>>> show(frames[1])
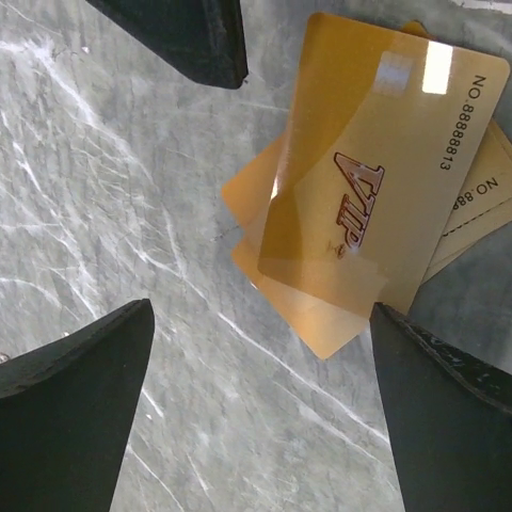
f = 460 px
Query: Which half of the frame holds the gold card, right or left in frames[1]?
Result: Right.
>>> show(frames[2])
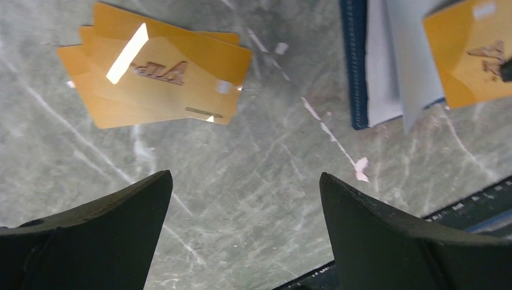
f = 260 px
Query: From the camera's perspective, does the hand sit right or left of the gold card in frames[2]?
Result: Right.
